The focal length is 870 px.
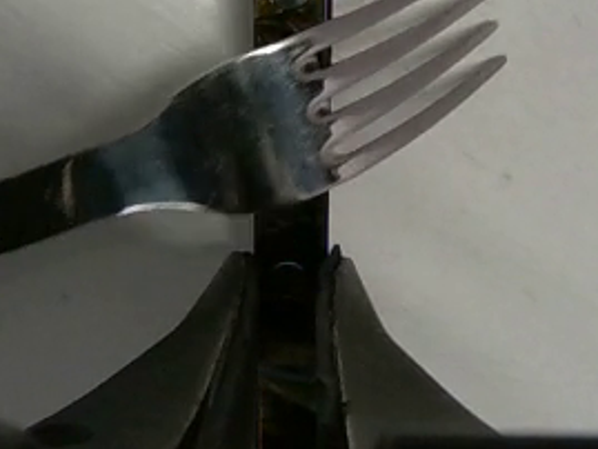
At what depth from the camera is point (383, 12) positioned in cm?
13.9

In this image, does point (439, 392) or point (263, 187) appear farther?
point (263, 187)

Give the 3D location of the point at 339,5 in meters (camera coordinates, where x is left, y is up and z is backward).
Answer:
(-0.007, 0.037, -0.145)

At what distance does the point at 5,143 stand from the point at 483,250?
8.8 cm

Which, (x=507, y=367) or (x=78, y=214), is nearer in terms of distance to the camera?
(x=78, y=214)

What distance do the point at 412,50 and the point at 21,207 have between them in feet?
0.222

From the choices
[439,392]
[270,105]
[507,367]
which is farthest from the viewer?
[507,367]

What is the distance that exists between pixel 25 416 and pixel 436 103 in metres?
0.088

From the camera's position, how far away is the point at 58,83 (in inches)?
5.44

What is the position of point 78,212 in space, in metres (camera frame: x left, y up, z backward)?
(0.034, 0.002, -0.138)

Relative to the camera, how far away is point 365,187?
15.6 centimetres

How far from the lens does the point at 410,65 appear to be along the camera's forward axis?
14.7 cm

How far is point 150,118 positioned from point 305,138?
26mm

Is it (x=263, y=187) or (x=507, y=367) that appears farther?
(x=507, y=367)

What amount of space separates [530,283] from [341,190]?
0.045 m

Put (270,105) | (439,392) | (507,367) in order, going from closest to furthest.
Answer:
(439,392), (270,105), (507,367)

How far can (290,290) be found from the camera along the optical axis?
0.146 m

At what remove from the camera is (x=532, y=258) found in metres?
0.169

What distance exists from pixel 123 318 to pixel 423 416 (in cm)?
8.1

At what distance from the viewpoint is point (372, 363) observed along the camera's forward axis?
97 mm

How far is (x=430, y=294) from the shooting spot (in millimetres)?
166

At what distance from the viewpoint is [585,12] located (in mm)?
158

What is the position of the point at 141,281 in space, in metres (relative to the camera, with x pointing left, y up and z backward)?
(0.027, -0.010, -0.150)
